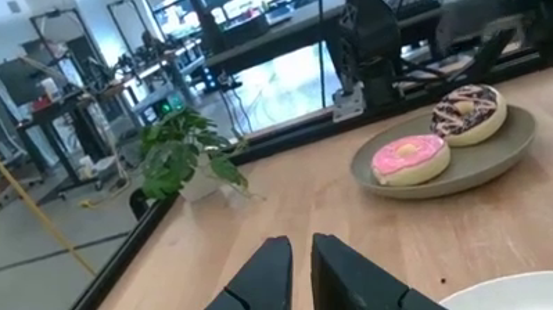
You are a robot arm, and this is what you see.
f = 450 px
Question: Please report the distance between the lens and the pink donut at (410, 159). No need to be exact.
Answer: 47 centimetres.

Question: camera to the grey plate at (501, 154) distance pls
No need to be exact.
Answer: 46 centimetres.

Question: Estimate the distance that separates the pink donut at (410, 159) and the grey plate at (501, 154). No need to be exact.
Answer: 9 centimetres.

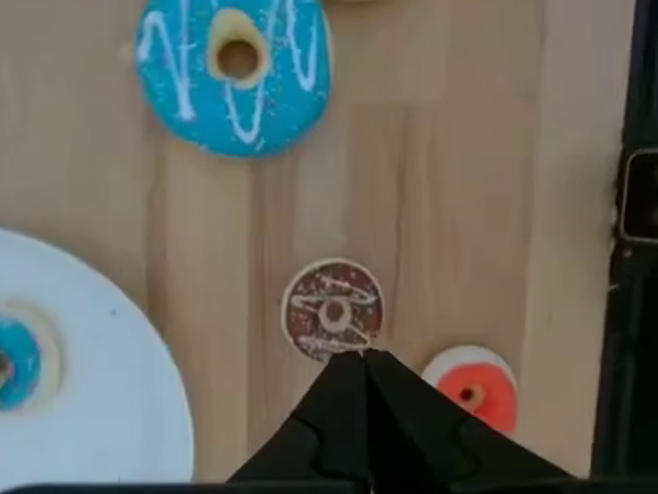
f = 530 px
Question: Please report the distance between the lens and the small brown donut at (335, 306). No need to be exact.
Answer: 24 centimetres.

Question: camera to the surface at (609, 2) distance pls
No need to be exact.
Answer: 27 centimetres.

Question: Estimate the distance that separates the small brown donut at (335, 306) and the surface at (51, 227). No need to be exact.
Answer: 13 centimetres.

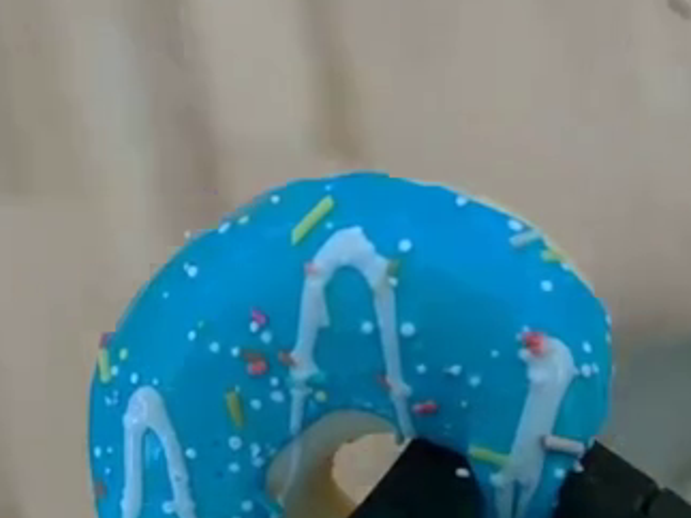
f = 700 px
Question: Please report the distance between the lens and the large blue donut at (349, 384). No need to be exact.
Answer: 9 centimetres.

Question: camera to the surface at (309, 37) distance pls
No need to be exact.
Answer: 24 centimetres.

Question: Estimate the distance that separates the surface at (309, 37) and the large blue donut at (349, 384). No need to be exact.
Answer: 18 centimetres.

